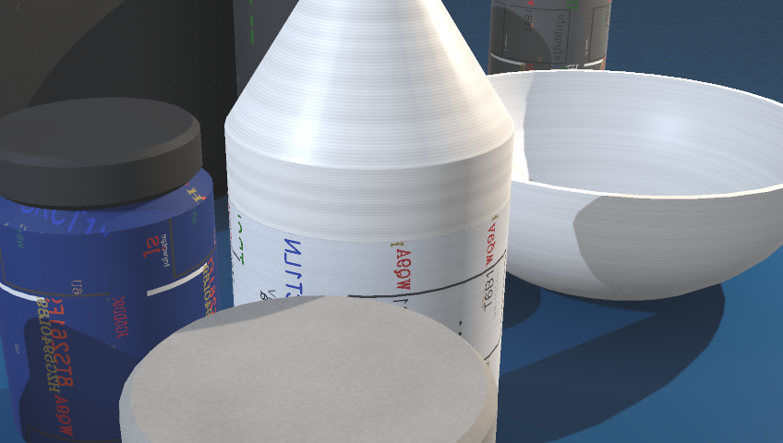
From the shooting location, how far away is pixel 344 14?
0.697ft

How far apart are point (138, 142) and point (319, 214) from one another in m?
0.084

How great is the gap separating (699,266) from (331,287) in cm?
18.8

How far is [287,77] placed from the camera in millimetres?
216

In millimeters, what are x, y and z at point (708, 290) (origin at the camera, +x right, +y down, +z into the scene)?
(133, 29, 416)

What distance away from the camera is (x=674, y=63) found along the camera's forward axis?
3.367 metres

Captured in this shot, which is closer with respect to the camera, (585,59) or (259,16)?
(259,16)

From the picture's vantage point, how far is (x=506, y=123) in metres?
0.229

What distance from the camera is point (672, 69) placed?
129.32 inches

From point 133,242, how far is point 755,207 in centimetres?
21.1

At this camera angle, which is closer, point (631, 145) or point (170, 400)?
point (170, 400)

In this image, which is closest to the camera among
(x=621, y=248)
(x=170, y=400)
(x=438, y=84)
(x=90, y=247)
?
(x=170, y=400)

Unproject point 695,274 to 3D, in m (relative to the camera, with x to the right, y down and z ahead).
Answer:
(0.111, 0.019, 0.363)

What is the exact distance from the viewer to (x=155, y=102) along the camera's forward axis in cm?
30.9

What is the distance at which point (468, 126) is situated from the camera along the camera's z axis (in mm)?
216

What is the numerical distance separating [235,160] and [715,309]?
0.247 meters

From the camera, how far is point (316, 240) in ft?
0.703
